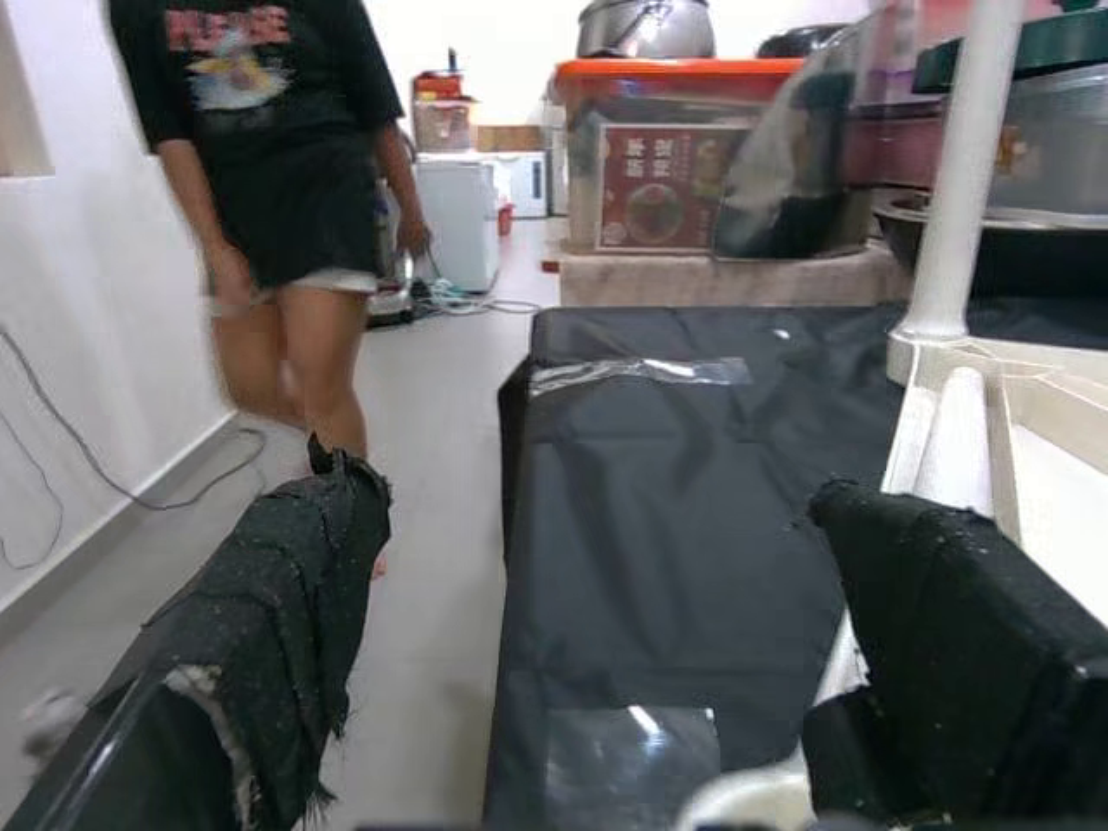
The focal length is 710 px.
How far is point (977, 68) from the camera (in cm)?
45.2
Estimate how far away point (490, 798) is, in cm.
20.8
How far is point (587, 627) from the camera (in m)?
0.275
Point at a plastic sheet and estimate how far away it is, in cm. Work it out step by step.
Location: (625, 766)
Endpoints: (547, 768), (719, 768)
Span in pixels = 719 - 547 = 172 px
Actual span ≈ 5.2 cm
Depth = focal length * actual span / span in pixels = 710 * 5.2 / 172 = 21.5 cm
